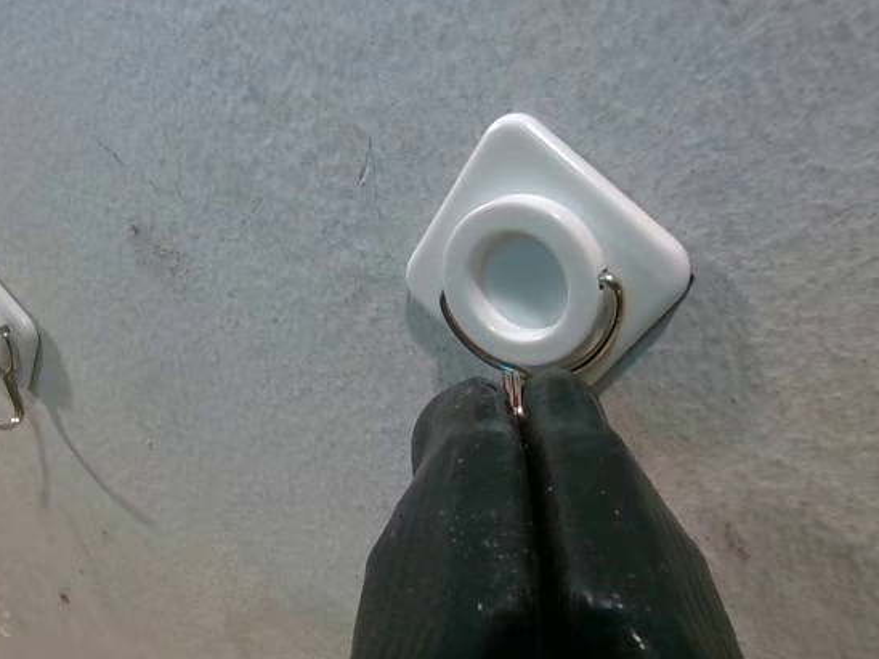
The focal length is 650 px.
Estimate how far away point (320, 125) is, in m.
0.13
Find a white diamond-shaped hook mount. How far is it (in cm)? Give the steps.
Pixel: (523, 244)
Opposite edges: (451, 188), (633, 344)
Span in the image = √((633 − 451)² + (344 − 188)²) = 240 px
Actual span ≈ 4.1 cm
Distance = focal length × actual span / span in the image = 650 × 4.1 / 240 = 11.1 cm
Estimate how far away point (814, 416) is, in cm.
9.8
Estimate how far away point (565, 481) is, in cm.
7.2
